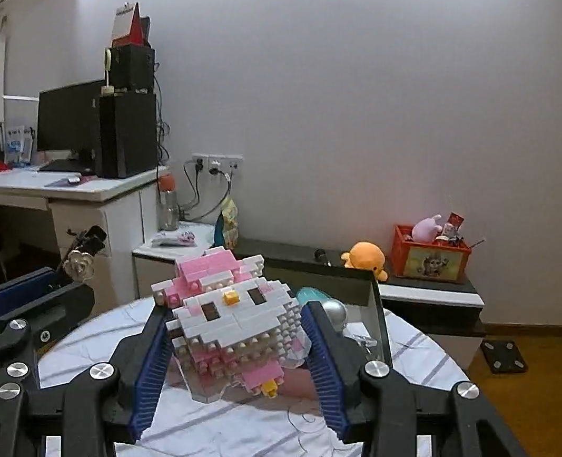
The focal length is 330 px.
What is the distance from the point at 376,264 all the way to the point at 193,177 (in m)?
0.926

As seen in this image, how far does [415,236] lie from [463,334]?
45.8cm

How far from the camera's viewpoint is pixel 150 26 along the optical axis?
4.271ft

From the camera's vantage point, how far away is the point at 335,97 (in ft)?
4.303

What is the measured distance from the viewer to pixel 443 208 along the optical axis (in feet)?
4.542

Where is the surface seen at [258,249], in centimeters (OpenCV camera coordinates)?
(-10.2, 9.3, 146.6)

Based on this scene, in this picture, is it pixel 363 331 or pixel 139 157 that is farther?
pixel 139 157

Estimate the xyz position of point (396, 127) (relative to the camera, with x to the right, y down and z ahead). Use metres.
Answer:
(0.513, -0.434, 1.311)

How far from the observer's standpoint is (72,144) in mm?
1381

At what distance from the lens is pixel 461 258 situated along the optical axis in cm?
121.9

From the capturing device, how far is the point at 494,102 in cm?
118.6

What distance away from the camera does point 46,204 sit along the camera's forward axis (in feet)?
3.517

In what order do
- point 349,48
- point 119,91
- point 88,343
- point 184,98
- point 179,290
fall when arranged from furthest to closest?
point 184,98
point 349,48
point 119,91
point 88,343
point 179,290

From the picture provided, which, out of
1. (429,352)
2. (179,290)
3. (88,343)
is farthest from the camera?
(429,352)

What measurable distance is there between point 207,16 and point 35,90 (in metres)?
1.271

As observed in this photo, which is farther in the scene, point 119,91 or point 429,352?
point 119,91

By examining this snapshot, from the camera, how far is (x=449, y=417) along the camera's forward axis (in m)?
0.064

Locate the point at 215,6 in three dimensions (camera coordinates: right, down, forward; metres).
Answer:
(-0.271, -1.038, 1.239)

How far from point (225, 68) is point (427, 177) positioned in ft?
3.398

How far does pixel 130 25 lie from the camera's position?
1.078 m

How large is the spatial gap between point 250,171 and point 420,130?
2.612 ft

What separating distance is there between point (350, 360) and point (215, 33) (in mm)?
1551

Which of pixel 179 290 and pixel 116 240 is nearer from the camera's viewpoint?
pixel 179 290
